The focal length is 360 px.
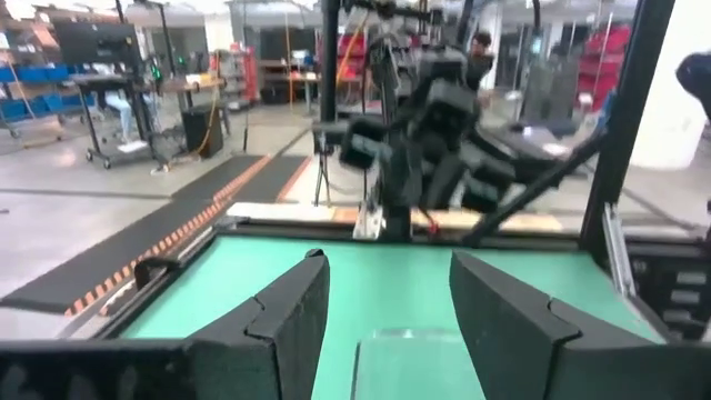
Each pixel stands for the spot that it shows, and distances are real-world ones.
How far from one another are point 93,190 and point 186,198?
1033 mm

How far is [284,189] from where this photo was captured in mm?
3240

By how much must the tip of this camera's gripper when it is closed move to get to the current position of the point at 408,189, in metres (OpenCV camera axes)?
(0.040, -0.033, 0.254)

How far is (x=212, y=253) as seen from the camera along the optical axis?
68.9cm

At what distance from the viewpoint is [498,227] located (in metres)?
0.680

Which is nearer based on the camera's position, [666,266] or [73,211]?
[666,266]

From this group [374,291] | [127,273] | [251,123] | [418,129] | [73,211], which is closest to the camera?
[418,129]

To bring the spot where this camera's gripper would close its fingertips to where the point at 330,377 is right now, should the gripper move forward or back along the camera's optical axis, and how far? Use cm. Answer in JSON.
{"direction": "forward", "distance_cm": 31.5}

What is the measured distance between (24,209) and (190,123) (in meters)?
1.730

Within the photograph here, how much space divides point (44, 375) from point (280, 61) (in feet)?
18.921

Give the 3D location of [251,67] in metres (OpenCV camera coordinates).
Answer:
(-1.565, -1.990, 5.237)

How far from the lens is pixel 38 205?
10.013ft

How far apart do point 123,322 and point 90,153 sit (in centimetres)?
466.2

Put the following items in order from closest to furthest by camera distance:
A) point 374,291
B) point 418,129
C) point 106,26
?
point 418,129 < point 374,291 < point 106,26

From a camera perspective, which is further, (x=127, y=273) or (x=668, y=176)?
(x=668, y=176)

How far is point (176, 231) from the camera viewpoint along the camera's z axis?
8.321 feet

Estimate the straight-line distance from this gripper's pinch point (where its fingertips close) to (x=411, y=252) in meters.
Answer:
0.584

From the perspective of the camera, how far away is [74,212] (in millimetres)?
2894

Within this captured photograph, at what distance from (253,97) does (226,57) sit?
0.646 meters

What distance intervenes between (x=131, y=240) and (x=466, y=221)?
2.449 metres

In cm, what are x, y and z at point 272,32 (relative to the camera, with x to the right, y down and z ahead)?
(-124.1, -246.4, 516.8)

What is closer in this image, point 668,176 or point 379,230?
point 379,230

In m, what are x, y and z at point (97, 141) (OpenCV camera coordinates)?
(-3.100, -0.731, 4.221)

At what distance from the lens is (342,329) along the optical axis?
49.9 cm

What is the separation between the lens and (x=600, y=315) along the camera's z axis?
515mm

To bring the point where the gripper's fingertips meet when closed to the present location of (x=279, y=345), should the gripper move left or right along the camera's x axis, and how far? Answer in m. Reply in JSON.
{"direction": "left", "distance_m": 0.023}

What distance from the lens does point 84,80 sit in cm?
372.3
